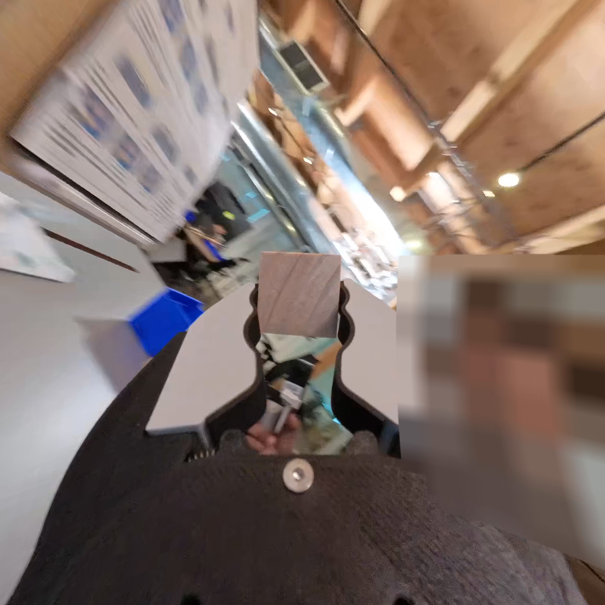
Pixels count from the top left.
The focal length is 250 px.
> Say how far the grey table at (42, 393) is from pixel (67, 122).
Approximately 10.5 inches
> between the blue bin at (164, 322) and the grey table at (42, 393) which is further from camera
The blue bin
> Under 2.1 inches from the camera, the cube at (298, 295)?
No
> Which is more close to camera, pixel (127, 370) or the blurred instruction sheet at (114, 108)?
The blurred instruction sheet at (114, 108)
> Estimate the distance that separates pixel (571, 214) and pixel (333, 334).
Approximately 121.2 inches
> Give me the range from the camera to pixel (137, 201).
Approximately 14.3 inches
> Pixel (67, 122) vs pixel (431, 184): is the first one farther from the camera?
No
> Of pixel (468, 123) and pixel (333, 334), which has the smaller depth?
Pixel (333, 334)
